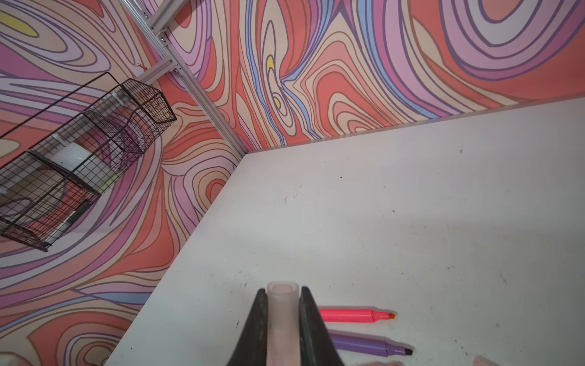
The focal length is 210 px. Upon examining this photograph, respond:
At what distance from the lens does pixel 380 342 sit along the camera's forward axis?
24.4cm

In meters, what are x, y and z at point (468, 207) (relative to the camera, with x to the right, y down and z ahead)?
(0.274, 0.035, 0.298)

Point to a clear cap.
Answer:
[282, 316]

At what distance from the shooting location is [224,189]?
2.358 feet

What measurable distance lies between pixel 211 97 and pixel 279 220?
51.5 cm

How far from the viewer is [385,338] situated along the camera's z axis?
25.1cm

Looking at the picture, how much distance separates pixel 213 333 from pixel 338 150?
1.528ft

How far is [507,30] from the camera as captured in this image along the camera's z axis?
1.087 feet

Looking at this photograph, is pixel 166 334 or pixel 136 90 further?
pixel 136 90

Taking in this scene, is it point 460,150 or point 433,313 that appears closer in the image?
point 433,313

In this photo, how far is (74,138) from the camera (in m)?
0.470

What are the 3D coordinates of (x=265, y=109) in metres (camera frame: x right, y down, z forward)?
(-0.051, -0.223, 0.669)

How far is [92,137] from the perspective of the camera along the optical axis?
497 millimetres

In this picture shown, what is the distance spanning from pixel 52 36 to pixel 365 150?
76.3cm

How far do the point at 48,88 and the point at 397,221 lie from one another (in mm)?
770

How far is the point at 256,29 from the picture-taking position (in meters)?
0.508

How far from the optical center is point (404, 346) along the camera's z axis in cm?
23.8

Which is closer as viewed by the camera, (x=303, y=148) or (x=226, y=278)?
(x=226, y=278)
